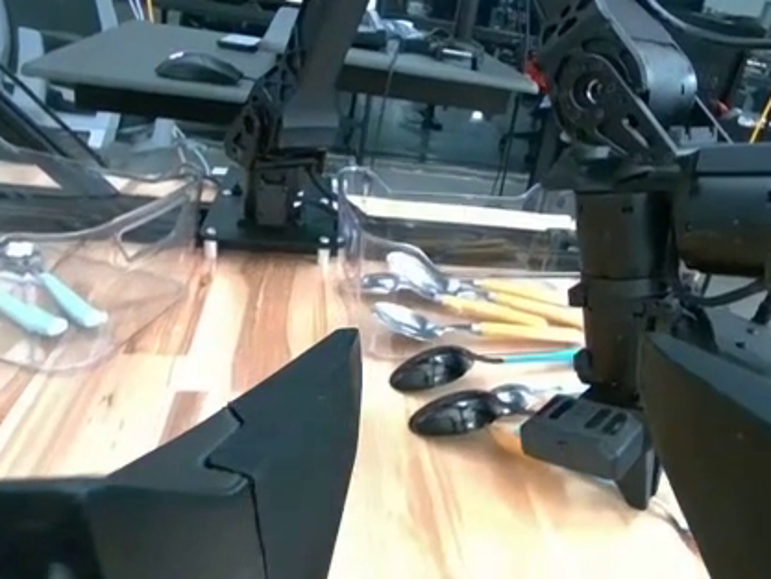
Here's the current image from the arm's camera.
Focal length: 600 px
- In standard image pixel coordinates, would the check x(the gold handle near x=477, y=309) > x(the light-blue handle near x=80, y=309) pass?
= yes
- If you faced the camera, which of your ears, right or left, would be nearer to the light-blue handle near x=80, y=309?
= right
